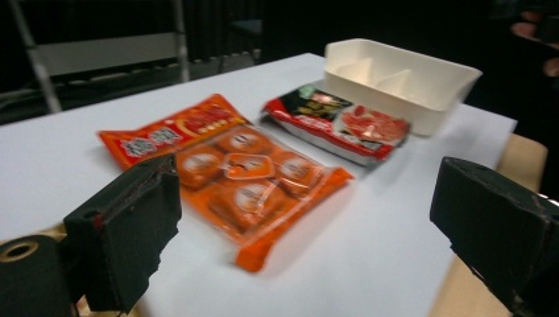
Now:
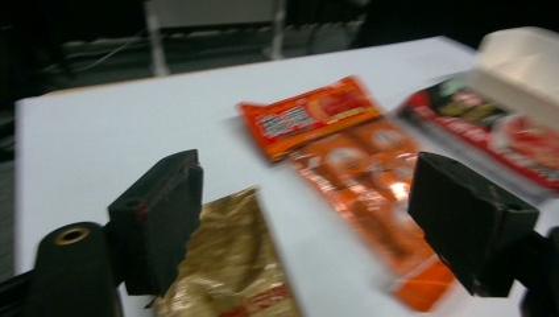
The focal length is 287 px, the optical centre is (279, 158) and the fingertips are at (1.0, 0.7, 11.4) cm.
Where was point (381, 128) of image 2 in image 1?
[241, 133]
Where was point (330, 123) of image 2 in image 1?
[196, 136]
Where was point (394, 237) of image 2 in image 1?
[237, 216]
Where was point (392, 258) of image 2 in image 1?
[234, 234]
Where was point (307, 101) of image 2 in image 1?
[174, 120]
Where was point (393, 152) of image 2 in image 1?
[247, 150]
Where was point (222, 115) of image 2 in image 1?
[90, 145]
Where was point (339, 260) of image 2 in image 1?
[191, 248]
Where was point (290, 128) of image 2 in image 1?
[156, 146]
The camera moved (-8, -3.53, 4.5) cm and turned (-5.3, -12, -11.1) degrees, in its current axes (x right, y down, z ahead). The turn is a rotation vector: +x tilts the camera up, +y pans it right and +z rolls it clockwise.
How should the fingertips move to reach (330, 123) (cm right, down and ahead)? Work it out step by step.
Match in image 1: (196, 136)
Lens distortion: small
With the camera's turn undone = (196, 136) rotated by (5.3, 12, 11.1) degrees = (265, 101)
Parallax in x = 265 - 330 = -65 px
Pixels from centre = 265 - 279 = -14 px
Depth = (focal length * move right - pixels from centre * move ahead) / parallax = (287 * (-8) - (-14) * 4.5) / (-65) = (-2296 - (-63)) / (-65) = -2233 / (-65) = 34.4 cm
Right of the camera = (x - centre x) * depth / focal length = (330 - 279) * 34.4 / 287 = 6.1 cm
Down from the camera = (y - centre y) * depth / focal length = (123 - 158) * 34.4 / 287 = -4.2 cm
Offset = (right, down, depth) - fingertips = (6.1, -4.2, 34.4) - (1.0, 0.7, 11.4) = (5.1, -4.9, 23.0) cm
Would closing now pinch that exact spot? no
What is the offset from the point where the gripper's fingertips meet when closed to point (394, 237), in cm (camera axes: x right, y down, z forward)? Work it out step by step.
Match in image 1: (237, 216)
Lens distortion: small
With the camera's turn undone = (237, 216) rotated by (5.3, 12, 11.1) degrees = (290, 185)
Parallax in x = 290 - 394 = -104 px
Pixels from centre = 290 - 279 = 11 px
Depth = (focal length * move right - pixels from centre * move ahead) / parallax = (287 * (-8) - 11 * 4.5) / (-104) = (-2296 - 49.5) / (-104) = -2345.5 / (-104) = 22.6 cm
Right of the camera = (x - centre x) * depth / focal length = (394 - 279) * 22.6 / 287 = 9.1 cm
Down from the camera = (y - centre y) * depth / focal length = (237 - 158) * 22.6 / 287 = 6.2 cm
Offset = (right, down, depth) - fingertips = (9.1, 6.2, 22.6) - (1.0, 0.7, 11.4) = (8.1, 5.5, 11.2) cm
Would closing now pinch that exact spot? no
